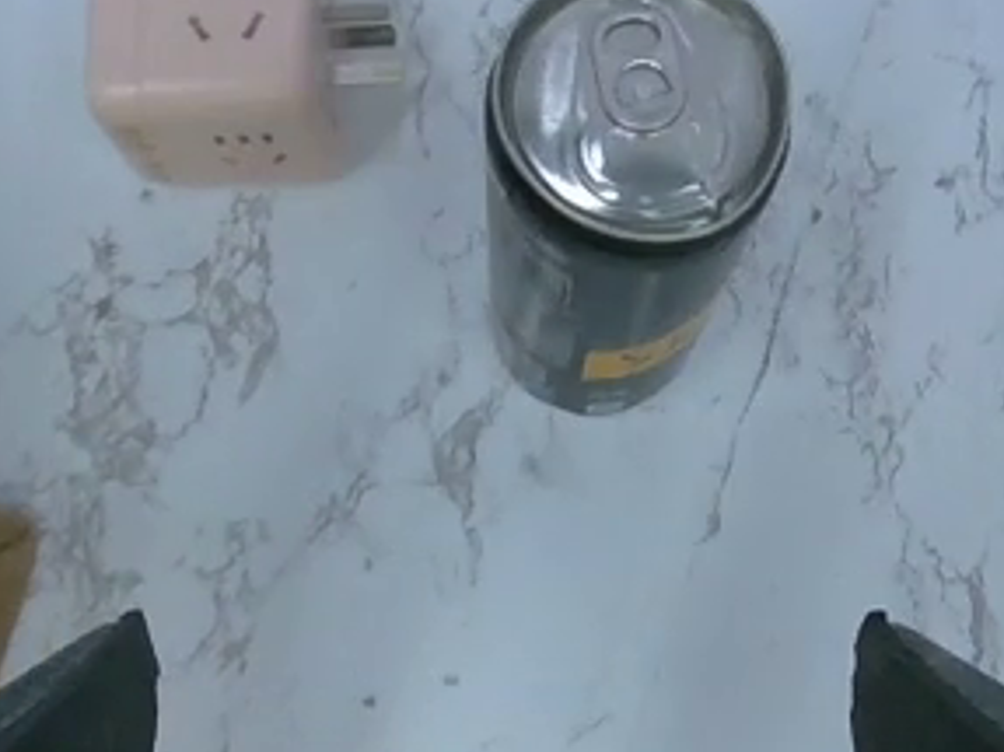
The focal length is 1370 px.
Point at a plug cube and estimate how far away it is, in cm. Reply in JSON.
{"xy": [218, 47], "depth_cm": 34.2}
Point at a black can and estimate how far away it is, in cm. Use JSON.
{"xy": [638, 183], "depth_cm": 24.0}
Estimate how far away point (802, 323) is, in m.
0.39
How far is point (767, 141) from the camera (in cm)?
24.2
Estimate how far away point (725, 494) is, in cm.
37.9
